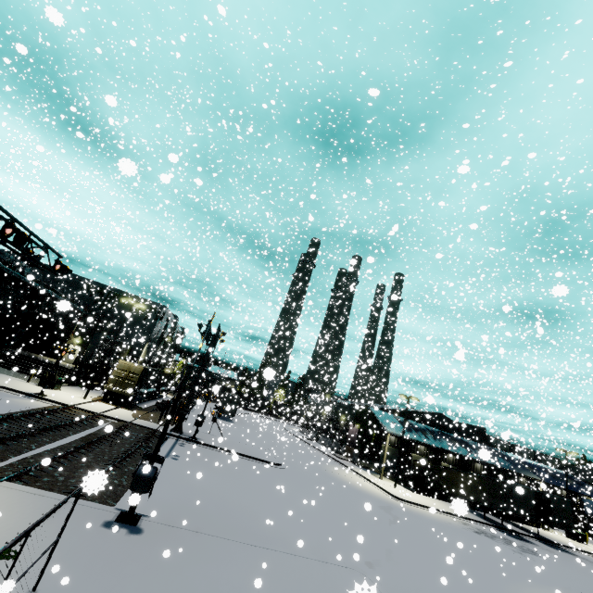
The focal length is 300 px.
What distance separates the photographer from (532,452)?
58.9 meters

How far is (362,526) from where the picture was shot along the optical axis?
17.2 meters

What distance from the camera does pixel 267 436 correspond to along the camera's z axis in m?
43.7

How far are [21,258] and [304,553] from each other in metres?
19.4

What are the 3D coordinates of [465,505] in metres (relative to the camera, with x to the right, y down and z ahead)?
(2.05, 2.53, 3.59)

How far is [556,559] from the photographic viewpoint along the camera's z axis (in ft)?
80.0

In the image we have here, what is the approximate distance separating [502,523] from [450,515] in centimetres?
782

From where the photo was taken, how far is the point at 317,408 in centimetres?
6397

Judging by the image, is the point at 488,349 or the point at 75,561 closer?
the point at 75,561

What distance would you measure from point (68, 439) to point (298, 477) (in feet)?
54.5

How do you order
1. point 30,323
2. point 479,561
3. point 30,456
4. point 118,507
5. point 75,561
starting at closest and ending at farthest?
point 75,561
point 118,507
point 30,456
point 479,561
point 30,323

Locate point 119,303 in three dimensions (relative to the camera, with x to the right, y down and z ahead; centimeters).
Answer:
(-3453, 136, 5800)

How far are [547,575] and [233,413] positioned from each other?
36502 mm

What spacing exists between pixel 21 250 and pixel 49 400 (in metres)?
14.9

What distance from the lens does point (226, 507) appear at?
13828 mm

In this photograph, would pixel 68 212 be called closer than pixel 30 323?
Yes

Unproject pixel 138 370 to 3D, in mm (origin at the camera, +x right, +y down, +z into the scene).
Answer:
(-16351, 7624, 30688)

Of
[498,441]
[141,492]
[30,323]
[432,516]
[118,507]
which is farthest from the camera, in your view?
[498,441]

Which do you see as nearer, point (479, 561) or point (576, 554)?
point (479, 561)

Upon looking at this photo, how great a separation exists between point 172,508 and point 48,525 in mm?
4907

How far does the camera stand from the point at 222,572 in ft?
27.9

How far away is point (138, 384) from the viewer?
31.4 meters

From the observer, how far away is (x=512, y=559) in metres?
20.3
